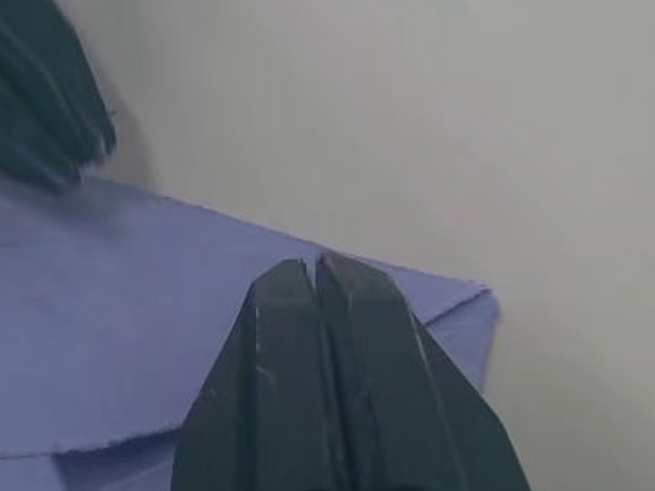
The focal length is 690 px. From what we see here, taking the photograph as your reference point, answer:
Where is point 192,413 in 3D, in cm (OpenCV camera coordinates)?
(-1.3, 1.7, 6.7)

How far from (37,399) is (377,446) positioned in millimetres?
47

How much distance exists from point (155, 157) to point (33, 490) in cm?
5.4

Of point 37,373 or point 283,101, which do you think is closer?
point 37,373

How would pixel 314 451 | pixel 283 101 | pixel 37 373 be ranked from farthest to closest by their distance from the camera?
pixel 283 101 > pixel 37 373 > pixel 314 451

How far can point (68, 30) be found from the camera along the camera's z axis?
3.67 inches

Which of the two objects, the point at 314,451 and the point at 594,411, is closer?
the point at 314,451

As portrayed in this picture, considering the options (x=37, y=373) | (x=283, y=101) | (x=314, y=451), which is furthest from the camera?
(x=283, y=101)

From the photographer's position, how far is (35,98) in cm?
8.8

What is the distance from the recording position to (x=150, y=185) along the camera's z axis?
10.9cm

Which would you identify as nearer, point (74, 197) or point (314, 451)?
point (314, 451)

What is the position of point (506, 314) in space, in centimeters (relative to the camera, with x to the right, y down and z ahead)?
(2.6, 1.0, 10.5)

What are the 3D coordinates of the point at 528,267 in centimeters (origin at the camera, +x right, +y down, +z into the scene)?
(3.0, 0.3, 10.8)

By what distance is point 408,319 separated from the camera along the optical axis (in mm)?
76

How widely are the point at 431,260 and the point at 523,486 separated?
4.8cm

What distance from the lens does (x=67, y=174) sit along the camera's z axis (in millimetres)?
91

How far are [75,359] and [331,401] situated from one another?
3.9cm

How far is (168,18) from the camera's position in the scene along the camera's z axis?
12.3cm

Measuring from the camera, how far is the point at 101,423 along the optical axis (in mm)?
85

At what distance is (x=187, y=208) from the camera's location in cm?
10.5

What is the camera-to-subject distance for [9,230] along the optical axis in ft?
0.315

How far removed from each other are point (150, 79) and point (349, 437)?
0.256 feet
